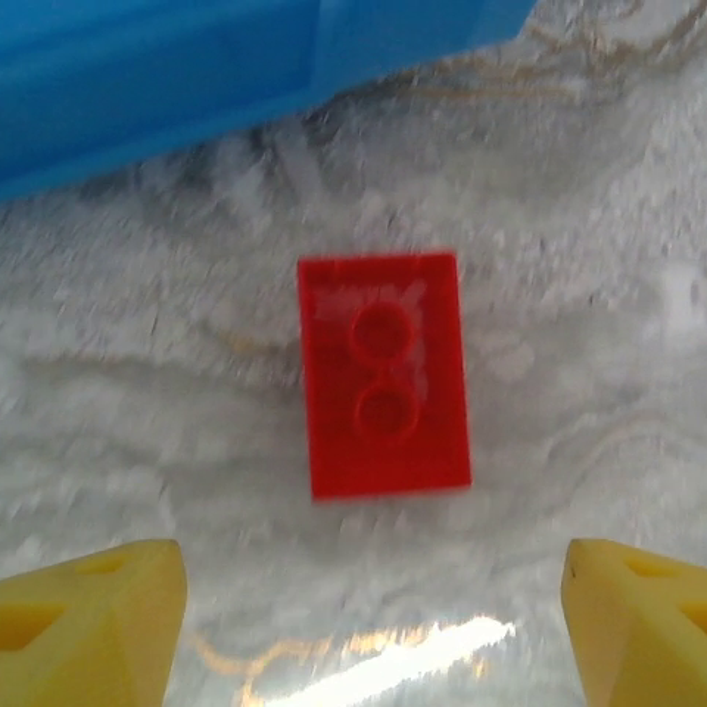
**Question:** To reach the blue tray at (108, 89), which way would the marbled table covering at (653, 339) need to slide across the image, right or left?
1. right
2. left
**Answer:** 2

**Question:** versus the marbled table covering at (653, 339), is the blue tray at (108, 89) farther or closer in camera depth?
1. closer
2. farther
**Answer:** 1

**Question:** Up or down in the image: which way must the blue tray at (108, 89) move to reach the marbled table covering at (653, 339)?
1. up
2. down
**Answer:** 2

